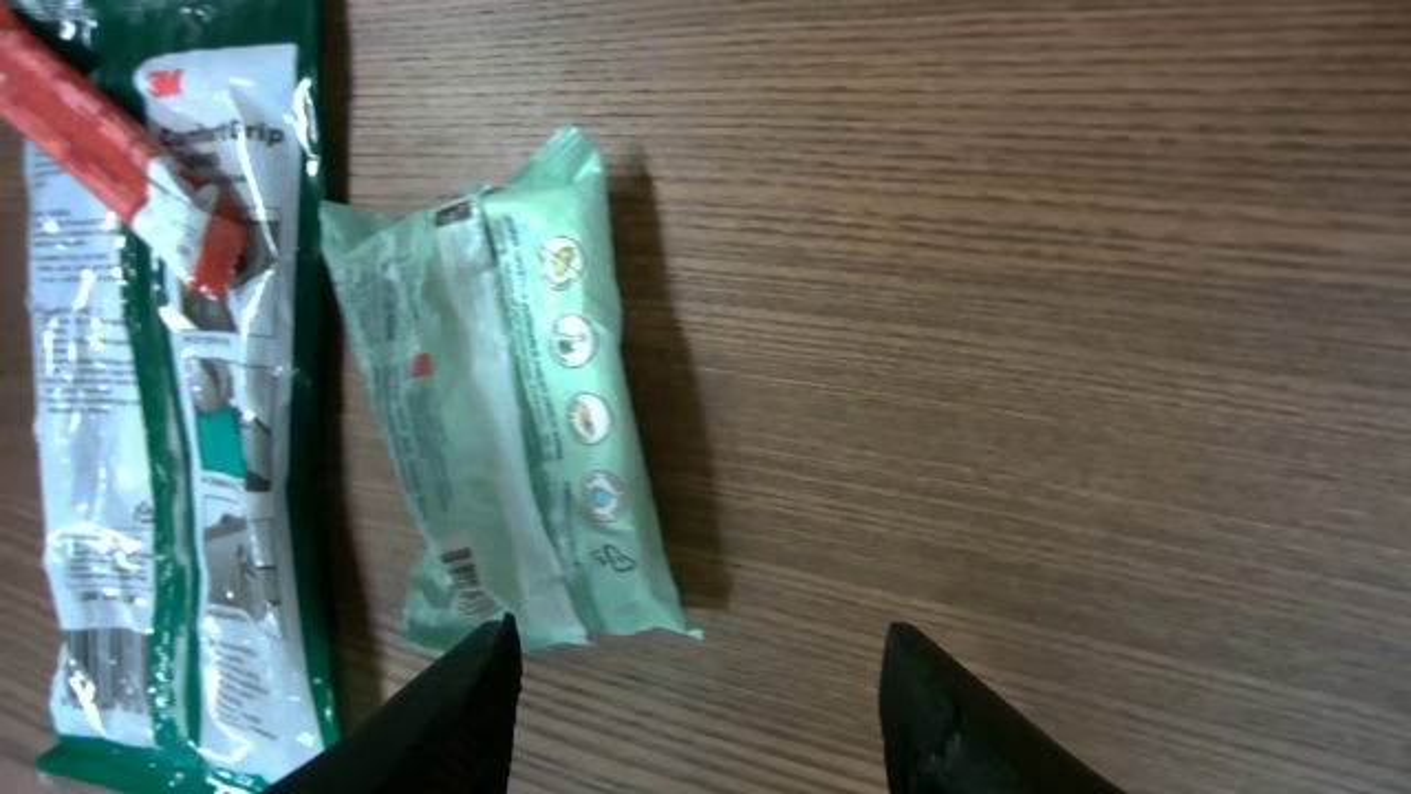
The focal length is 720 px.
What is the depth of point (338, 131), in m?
0.21
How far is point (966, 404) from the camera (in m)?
0.16
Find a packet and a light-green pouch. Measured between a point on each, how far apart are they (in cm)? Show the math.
Packet: at (179, 342), depth ≈ 23.2 cm
Light-green pouch: at (472, 283), depth ≈ 17.5 cm
Offset in the image plane ≈ 11.5 cm
Depth offset = 23.2 − 17.5 = 5.7 cm
Distance = √(offset in the image plane² + depth offset²) = √(11.5² + 5.7²) = 12.8 cm
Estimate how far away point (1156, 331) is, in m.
0.15
